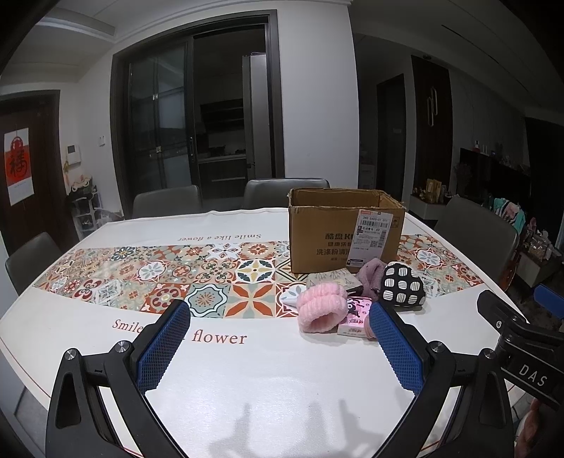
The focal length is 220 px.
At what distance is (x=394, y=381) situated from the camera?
0.215 meters

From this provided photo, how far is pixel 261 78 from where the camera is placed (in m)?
1.388

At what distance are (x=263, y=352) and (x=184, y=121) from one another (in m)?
1.832

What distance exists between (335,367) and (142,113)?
2.183m

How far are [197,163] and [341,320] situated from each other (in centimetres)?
172.7

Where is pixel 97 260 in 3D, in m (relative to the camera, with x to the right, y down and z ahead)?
(-0.601, 0.068, 0.529)

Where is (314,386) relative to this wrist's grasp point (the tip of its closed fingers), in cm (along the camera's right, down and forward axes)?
(4.6, 15.3, 9.8)

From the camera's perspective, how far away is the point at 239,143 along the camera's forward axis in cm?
344.2

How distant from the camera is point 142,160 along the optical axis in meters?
1.614

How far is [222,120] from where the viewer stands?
3242mm

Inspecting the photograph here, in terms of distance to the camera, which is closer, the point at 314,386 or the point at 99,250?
the point at 314,386

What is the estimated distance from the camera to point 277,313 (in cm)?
35.7

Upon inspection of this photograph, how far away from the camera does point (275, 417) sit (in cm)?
19.1

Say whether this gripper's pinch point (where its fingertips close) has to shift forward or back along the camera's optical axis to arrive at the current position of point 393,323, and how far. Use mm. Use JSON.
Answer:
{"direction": "back", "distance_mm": 48}

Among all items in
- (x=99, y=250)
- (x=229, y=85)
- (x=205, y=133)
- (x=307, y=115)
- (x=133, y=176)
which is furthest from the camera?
(x=205, y=133)

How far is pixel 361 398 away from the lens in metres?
0.201

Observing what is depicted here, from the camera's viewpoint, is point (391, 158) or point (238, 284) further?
point (391, 158)

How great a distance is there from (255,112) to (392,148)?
2.346 meters

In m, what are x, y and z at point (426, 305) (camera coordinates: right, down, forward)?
(0.280, 0.126, 0.330)

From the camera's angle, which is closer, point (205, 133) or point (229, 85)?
point (229, 85)

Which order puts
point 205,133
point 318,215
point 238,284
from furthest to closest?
point 205,133
point 238,284
point 318,215

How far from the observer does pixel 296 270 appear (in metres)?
0.452

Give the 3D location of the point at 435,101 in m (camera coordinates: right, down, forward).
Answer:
(1.934, -1.707, 1.734)

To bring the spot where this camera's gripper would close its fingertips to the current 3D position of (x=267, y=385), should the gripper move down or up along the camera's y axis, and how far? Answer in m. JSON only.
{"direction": "down", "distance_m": 0.153}

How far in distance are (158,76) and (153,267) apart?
6.038 ft

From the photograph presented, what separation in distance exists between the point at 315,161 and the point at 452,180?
2248mm

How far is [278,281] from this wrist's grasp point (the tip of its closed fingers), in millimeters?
313
